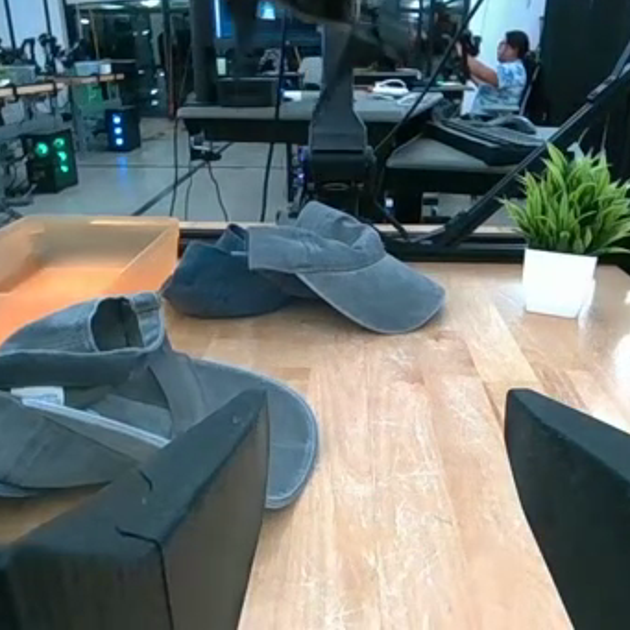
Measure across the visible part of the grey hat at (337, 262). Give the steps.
Physical span ≈ 18.7 cm
Edges: (264, 227), (438, 310)
Span in the image = √((438 − 264)² + (310 − 227)²) = 193 px
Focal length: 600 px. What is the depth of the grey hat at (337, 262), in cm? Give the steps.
Depth = focal length × physical span ÷ span in the image = 600 × 18.7 ÷ 193 = 58.1 cm
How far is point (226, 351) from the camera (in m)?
0.532
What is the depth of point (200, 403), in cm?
42.9
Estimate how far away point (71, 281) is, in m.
0.692
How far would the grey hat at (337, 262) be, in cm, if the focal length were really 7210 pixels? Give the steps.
Depth = focal length × physical span ÷ span in the image = 7210 × 18.7 ÷ 193 = 698.6 cm
